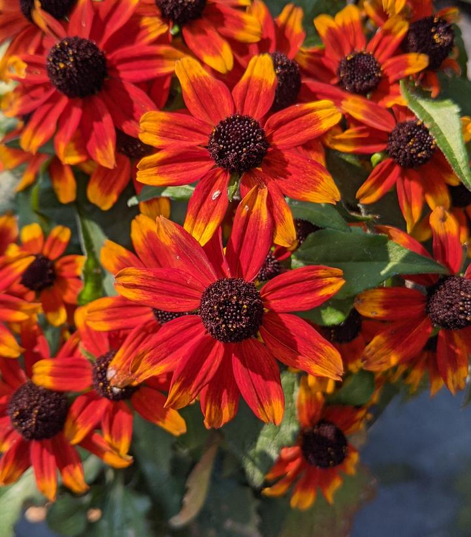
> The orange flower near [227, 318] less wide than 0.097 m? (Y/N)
Y
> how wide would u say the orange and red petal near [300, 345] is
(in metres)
0.01
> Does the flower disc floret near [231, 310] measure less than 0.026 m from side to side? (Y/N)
Y
